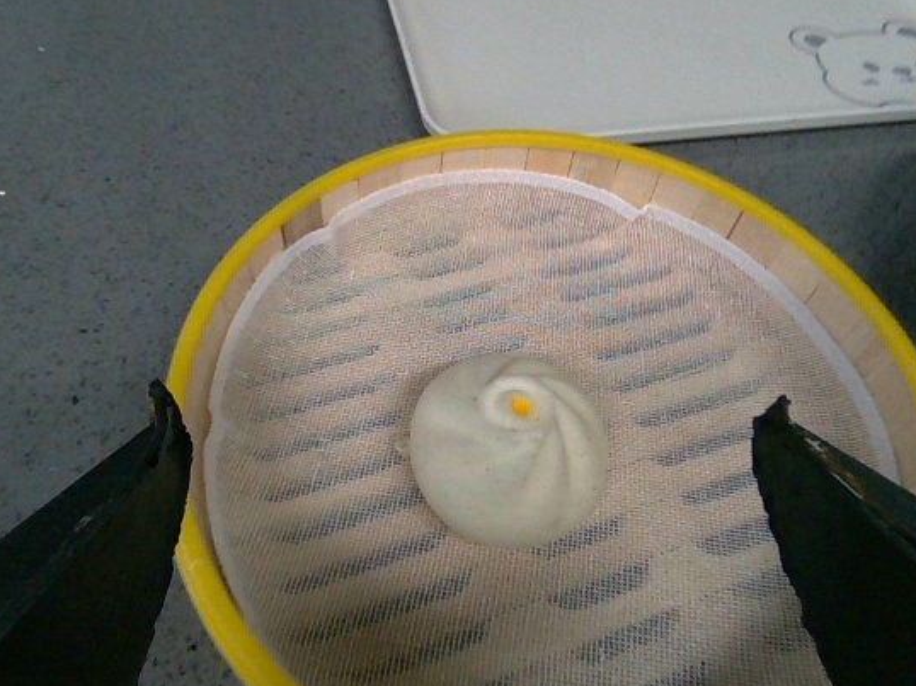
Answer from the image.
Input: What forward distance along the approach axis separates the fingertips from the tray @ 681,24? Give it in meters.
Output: It's 0.405 meters.
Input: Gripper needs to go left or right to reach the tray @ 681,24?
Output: Looks like right.
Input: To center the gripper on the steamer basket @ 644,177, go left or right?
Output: The answer is right.
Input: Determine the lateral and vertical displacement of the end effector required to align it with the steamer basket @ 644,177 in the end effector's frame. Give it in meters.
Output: Shift 0.084 meters right and 0.022 meters down.
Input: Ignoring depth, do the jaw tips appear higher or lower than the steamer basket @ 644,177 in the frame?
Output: In the frame, the jaw tips appear lower than the steamer basket @ 644,177.
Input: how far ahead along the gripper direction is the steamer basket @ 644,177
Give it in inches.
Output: Looks like 6.7 inches.
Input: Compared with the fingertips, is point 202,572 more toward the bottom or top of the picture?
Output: Point 202,572 is closer to the bottom edge than the fingertips.
